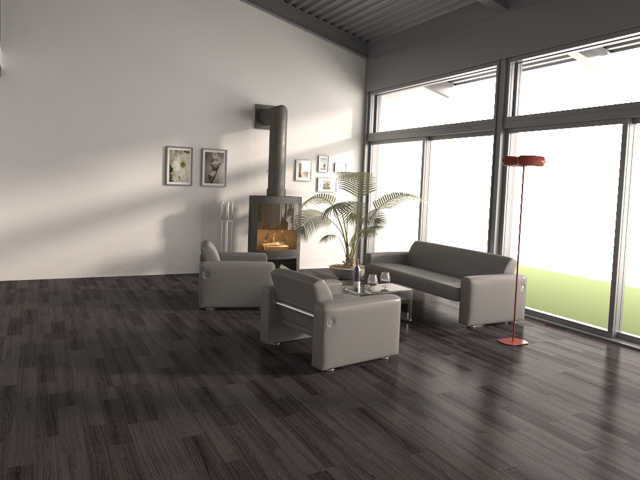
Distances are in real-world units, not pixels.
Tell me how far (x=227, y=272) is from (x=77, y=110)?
11.3 feet

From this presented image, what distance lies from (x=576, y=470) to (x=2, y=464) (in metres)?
2.95

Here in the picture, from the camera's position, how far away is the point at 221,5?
8440mm

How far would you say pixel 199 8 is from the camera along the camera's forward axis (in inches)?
326

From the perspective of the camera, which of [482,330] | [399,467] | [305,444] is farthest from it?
[482,330]

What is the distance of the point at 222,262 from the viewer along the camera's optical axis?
20.3 ft

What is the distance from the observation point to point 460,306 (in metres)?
5.87

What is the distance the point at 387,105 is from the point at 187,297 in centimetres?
515

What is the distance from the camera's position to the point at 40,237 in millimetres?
7560

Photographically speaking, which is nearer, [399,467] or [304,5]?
[399,467]

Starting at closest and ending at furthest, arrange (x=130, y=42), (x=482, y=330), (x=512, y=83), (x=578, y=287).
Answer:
(x=482, y=330), (x=512, y=83), (x=130, y=42), (x=578, y=287)

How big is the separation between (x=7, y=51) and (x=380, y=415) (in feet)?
22.1

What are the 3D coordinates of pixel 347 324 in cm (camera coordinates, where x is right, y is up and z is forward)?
(22, -83, 433)

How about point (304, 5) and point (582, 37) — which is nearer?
point (582, 37)

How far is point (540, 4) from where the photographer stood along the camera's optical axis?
628 centimetres

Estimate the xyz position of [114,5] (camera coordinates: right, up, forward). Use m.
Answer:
(-2.88, 2.98, 7.76)

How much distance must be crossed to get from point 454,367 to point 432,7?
5307 mm

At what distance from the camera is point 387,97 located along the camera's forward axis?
9897mm

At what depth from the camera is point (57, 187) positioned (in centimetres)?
761

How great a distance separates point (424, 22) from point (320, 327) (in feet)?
18.5

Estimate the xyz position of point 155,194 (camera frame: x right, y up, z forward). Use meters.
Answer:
(-2.43, 0.36, 8.20)

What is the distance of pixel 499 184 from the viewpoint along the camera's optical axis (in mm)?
6877

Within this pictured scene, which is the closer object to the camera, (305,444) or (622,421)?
(305,444)
